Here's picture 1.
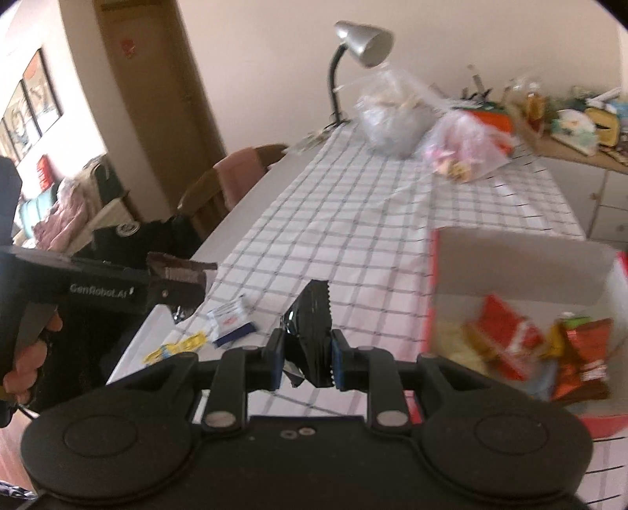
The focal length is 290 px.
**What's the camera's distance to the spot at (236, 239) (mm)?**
590 mm

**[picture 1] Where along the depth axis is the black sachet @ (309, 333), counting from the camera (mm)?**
125 mm

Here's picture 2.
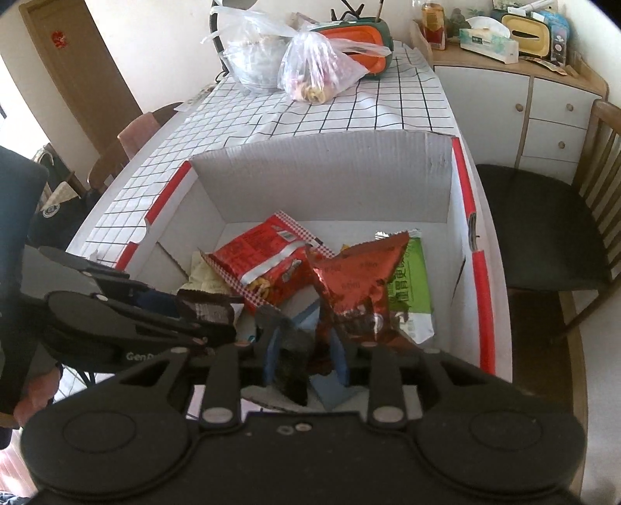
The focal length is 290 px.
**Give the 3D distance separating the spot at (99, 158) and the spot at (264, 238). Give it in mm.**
865 mm

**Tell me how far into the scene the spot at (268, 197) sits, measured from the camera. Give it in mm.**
318 mm

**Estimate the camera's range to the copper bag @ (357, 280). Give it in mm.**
183 mm

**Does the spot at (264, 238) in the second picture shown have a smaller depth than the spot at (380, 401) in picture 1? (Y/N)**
N

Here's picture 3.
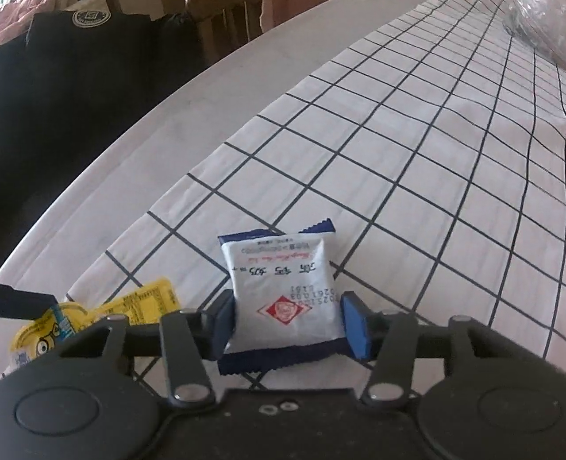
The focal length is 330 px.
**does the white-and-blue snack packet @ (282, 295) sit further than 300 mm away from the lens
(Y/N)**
N

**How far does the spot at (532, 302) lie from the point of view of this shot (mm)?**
162 mm

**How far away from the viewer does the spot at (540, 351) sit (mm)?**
145 mm

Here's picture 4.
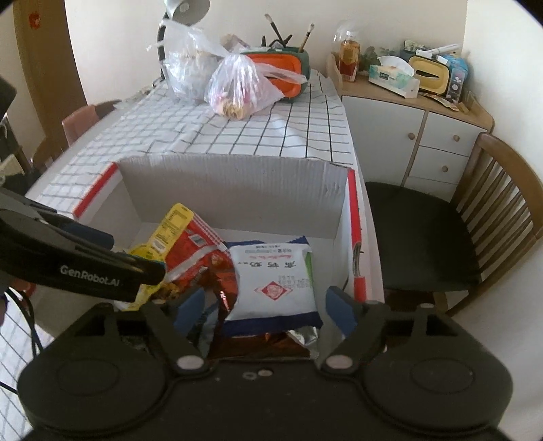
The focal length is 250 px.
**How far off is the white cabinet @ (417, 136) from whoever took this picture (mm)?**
690 mm

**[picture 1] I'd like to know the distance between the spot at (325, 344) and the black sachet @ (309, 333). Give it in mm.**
8 mm

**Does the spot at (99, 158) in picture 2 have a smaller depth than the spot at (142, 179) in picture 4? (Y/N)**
N

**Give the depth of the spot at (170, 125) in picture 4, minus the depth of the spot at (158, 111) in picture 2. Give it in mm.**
-271 mm

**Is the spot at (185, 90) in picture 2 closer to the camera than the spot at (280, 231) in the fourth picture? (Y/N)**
N

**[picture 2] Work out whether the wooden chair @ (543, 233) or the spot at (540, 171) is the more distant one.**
the spot at (540, 171)

